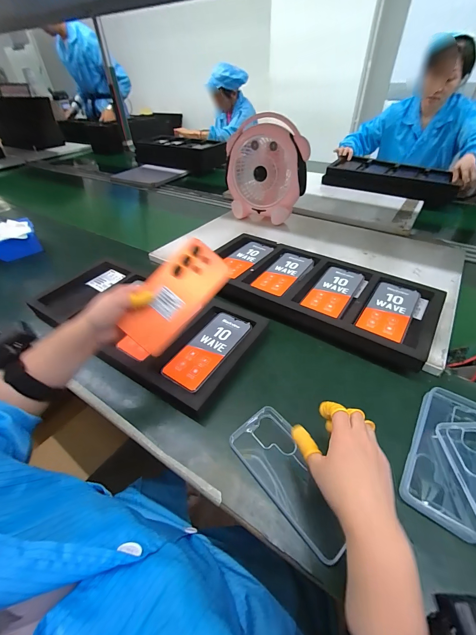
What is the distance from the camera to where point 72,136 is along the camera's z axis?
2.02 m

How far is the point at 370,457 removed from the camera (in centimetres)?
26.8

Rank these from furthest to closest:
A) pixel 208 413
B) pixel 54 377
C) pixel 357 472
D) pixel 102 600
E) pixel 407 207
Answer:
pixel 407 207 > pixel 208 413 > pixel 54 377 > pixel 357 472 > pixel 102 600

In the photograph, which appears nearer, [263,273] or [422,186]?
[263,273]

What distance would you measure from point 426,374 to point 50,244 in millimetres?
1048

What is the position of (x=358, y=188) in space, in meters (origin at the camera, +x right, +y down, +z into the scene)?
(0.486, -0.521, 1.106)

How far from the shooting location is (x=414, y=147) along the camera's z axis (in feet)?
4.42

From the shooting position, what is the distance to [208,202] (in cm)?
113.6

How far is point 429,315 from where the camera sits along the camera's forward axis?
0.51 meters

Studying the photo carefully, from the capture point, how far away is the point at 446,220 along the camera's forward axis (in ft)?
3.14

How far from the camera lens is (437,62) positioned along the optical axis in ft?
3.87

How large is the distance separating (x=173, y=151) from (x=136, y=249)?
3.011 feet

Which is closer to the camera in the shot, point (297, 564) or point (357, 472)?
point (357, 472)

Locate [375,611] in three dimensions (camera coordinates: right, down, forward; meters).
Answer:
(0.099, 0.212, 0.198)

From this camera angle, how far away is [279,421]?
1.296 feet

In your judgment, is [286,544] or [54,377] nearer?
[286,544]

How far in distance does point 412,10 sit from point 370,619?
8.391ft

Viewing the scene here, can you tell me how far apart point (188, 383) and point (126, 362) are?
0.384 ft

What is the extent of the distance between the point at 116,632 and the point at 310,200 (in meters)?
1.20

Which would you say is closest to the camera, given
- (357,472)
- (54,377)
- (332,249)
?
(357,472)

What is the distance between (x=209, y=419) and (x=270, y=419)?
90 mm

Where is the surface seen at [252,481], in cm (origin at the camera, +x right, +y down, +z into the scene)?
(1.9, 20.8, 34.9)

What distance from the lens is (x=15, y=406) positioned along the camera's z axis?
33.9 centimetres
